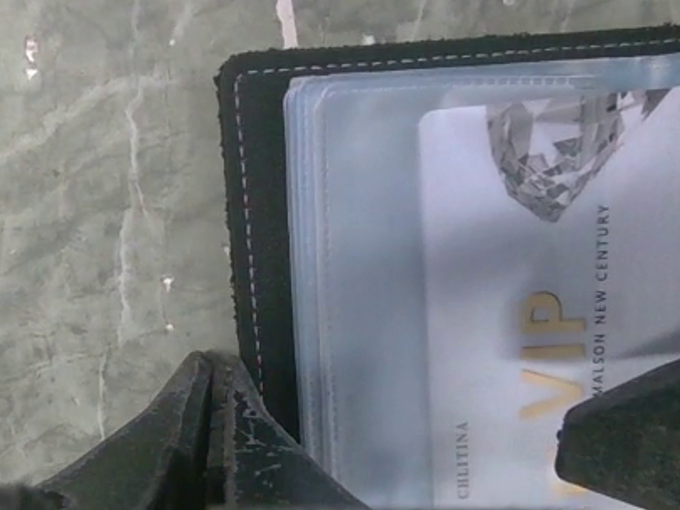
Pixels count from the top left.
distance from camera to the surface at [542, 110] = 134 millimeters
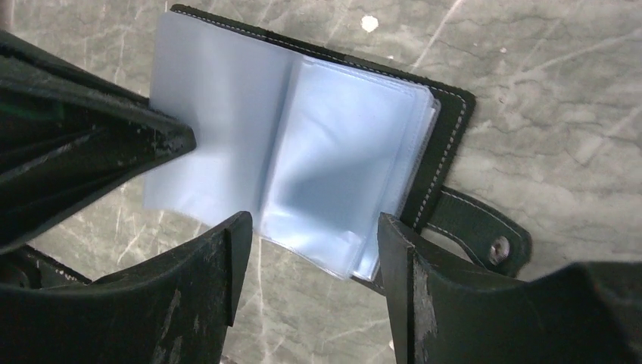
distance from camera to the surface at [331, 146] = 152 millimeters
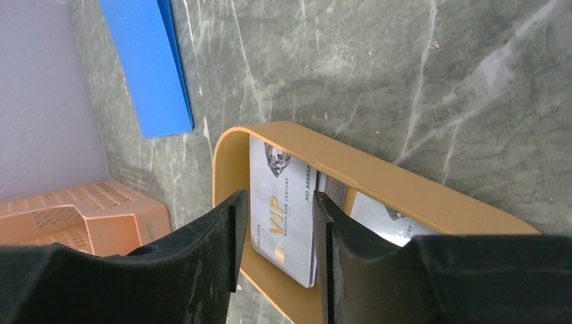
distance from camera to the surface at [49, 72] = 606 millimeters
